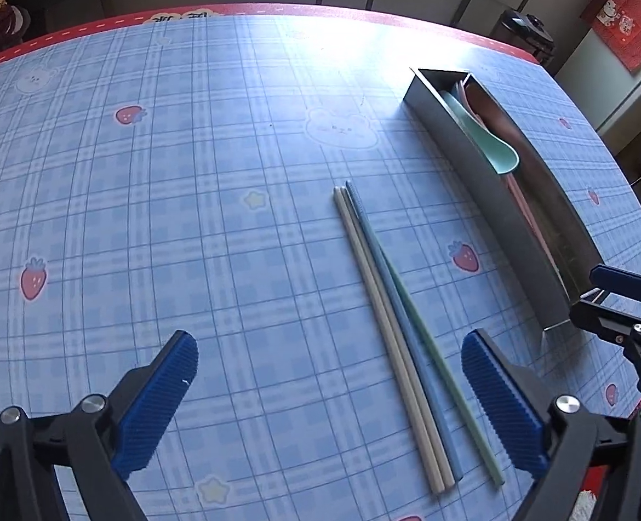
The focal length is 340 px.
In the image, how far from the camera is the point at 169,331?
0.184 m

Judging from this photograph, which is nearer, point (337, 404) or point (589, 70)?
point (337, 404)

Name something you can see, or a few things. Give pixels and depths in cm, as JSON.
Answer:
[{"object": "long steel utensil tray", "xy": [505, 218], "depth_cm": 25.2}]

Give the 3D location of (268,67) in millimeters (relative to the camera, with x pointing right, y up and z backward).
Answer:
(-55, 197, -303)

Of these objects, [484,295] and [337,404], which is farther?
[484,295]

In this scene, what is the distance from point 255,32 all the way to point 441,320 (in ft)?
1.203

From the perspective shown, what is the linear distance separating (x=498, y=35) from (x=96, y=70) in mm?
1413

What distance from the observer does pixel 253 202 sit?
0.233m

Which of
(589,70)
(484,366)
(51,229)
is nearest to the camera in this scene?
(484,366)

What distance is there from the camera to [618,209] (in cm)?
36.6

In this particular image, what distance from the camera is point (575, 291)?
27.1 centimetres

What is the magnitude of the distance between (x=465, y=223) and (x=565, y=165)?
255mm

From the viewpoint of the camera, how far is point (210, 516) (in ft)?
0.470

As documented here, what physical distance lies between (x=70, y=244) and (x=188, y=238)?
0.090 meters

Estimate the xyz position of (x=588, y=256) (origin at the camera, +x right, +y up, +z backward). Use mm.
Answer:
(260, 0, -253)

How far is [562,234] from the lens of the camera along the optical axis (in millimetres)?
277

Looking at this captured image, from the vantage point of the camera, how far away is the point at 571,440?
0.166ft

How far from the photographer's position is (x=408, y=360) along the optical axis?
0.668 feet
